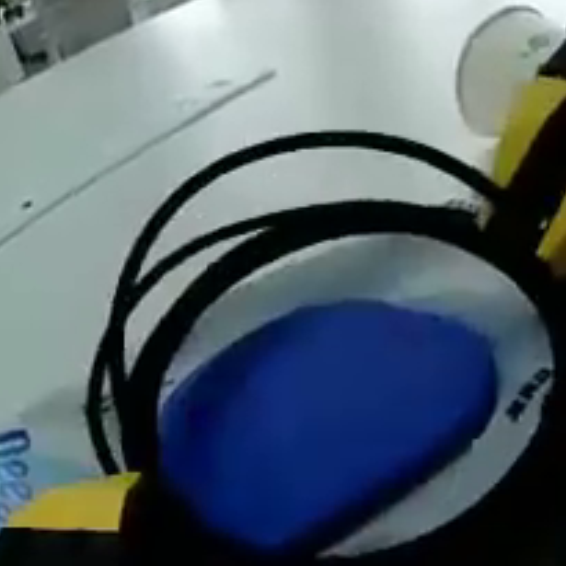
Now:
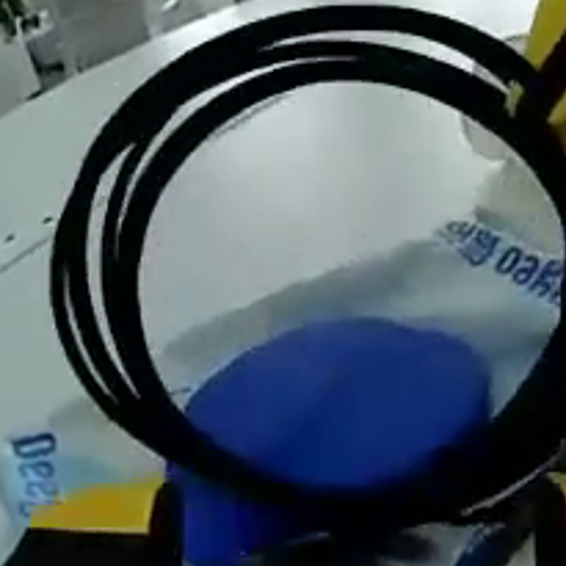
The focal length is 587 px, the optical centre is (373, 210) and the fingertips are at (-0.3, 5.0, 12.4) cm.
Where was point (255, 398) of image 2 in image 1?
[243, 393]
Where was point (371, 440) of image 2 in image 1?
[368, 433]
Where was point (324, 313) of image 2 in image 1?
[316, 296]
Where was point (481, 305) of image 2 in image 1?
[484, 286]
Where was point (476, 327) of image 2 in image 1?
[477, 306]
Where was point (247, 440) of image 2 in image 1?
[232, 440]
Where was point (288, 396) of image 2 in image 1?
[279, 390]
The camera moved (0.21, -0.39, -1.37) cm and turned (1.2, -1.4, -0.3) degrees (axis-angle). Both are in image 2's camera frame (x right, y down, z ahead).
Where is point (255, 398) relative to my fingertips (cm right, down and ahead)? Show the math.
In image 1: (243, 393)
Lens distortion: too large to triangulate
Estimated depth ≈ 18.4 cm
Right of the camera ≈ -3.9 cm
Down from the camera ≈ 6.2 cm
From the fingertips = (right, down, depth) − fingertips = (-3.9, 6.2, 18.4) − (-0.3, 5.0, 12.4) = (-3.6, 1.2, 6.0) cm
Between the fingers? no
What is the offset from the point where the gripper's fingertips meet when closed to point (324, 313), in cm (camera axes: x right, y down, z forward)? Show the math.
In image 1: (316, 296)
Lens distortion: small
Corrected for the turn = (316, 296) rotated by (-1.2, 1.4, 0.3) degrees = (330, 308)
Disparity in x = 330 − 324 = 6 px, too small to triangulate
Estimated depth ≈ 21.6 cm
Right of the camera = (x − centre x) × depth ÷ focal length = (324 − 373) × 21.6 ÷ 587 = -1.8 cm
Down from the camera = (y − centre y) × depth ÷ focal length = (313 − 210) × 21.6 ÷ 587 = 3.8 cm
From the fingertips = (right, down, depth) − fingertips = (-1.8, 3.8, 21.6) − (-0.3, 5.0, 12.4) = (-1.5, -1.2, 9.2) cm
Between the fingers? no
